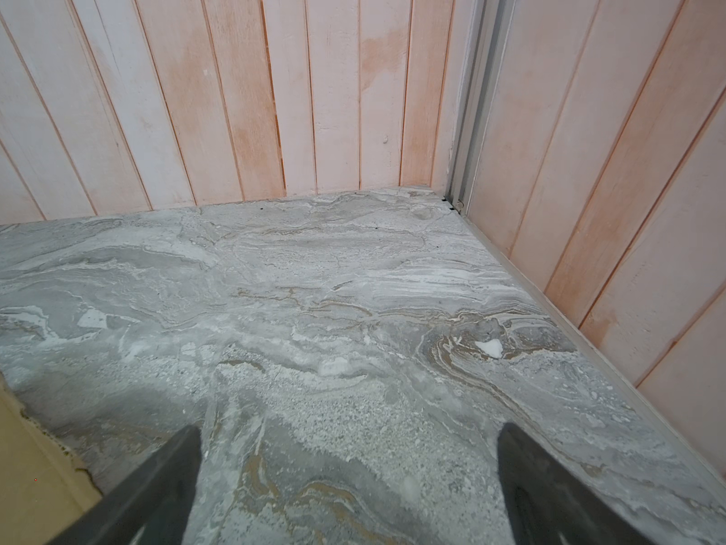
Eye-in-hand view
[INFO] farther from camera (pixel (113,235) vs pixel (229,360)): Pixel (113,235)
[INFO] depth margin pixel (385,222) over pixel (605,214): 11 cm
[INFO] pixel (140,217) depth (from camera): 42 cm
